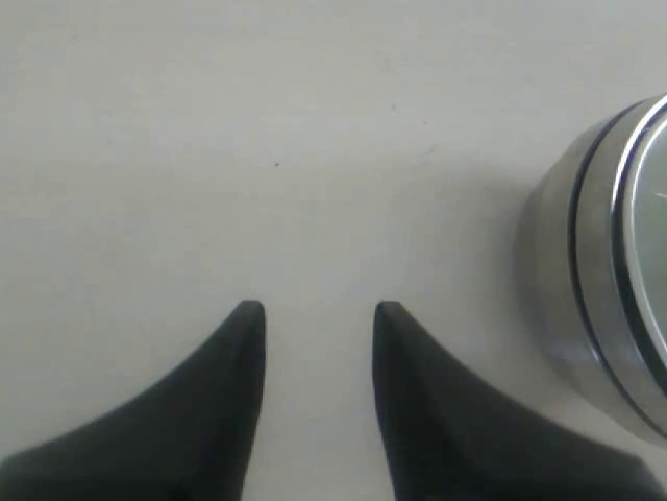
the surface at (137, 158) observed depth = 0.21 metres
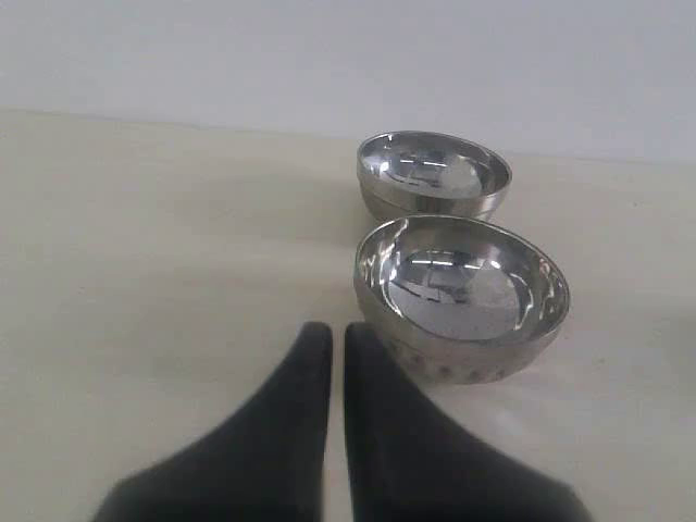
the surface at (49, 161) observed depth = 0.57 metres
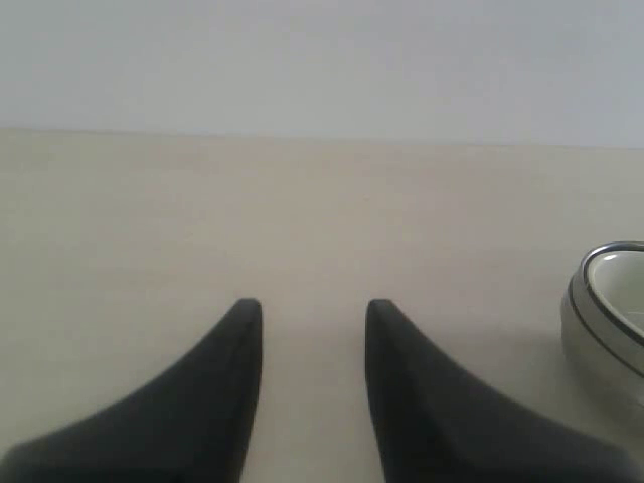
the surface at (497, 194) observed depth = 0.59 metres
